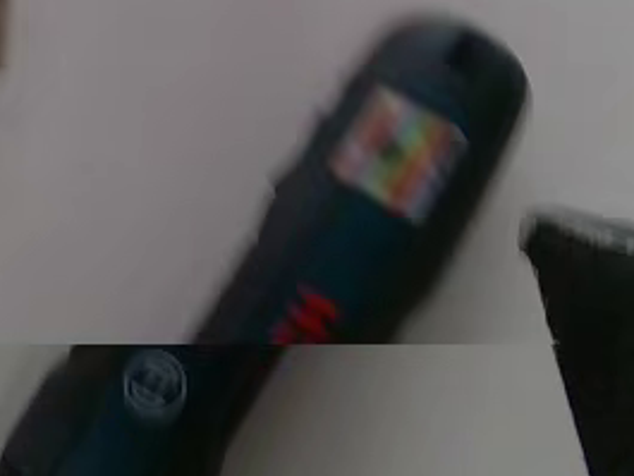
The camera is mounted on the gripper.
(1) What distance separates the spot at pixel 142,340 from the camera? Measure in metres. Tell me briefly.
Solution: Approximately 0.201 m.
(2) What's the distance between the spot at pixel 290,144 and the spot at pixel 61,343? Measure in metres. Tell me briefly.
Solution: Around 0.067 m.
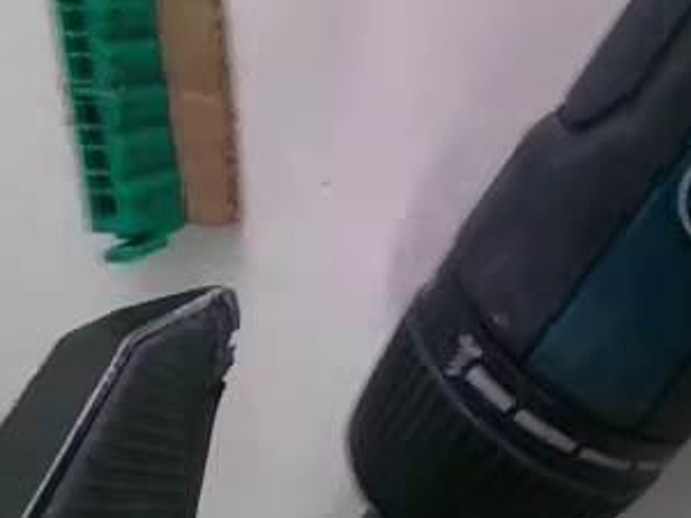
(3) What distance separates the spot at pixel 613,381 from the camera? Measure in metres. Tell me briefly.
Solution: Approximately 0.097 m.
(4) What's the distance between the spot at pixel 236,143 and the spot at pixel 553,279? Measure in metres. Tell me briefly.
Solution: Around 0.075 m.
